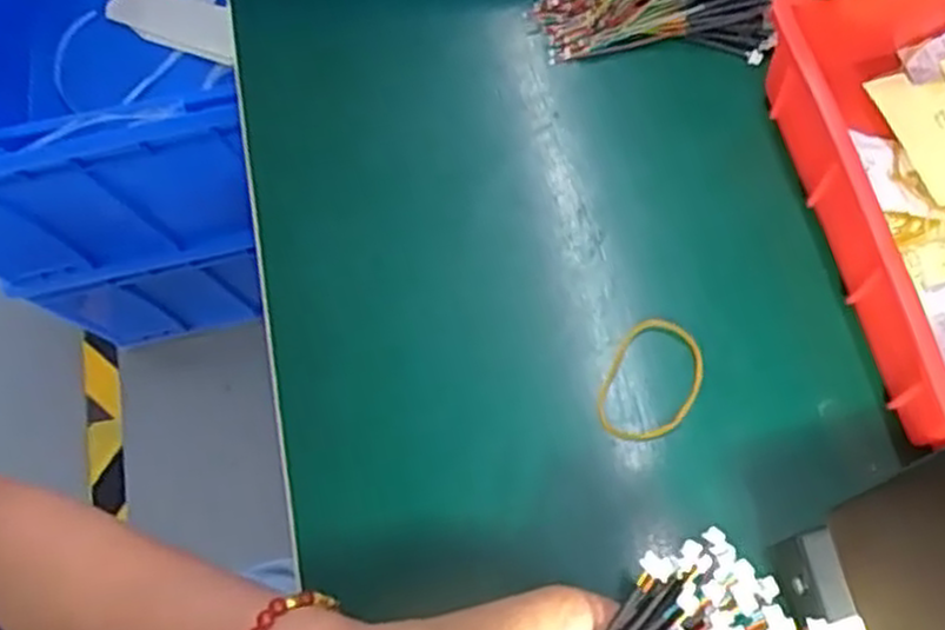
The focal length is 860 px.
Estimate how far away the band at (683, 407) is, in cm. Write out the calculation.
Edge pixels: (650, 318), (650, 441)
Actual size: about 5.2 cm
Apparent size = 441 - 318 = 123 px
Distance = focal length * actual size / apparent size = 860 * 5.2 / 123 = 36.4 cm
